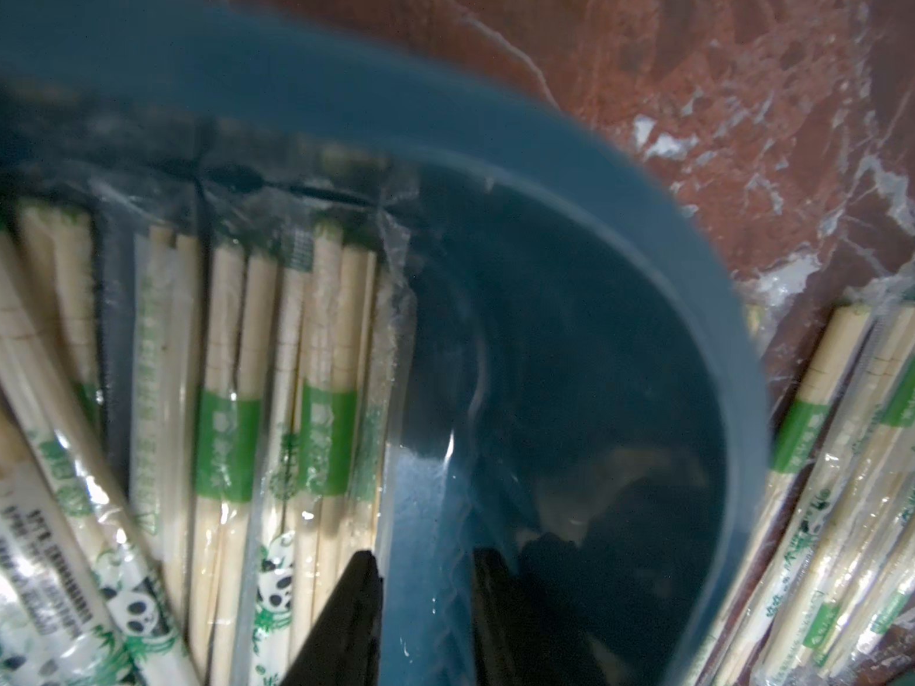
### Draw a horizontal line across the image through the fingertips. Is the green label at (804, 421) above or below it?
Above.

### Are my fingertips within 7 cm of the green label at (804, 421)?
No.

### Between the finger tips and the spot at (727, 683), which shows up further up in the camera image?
The finger tips.

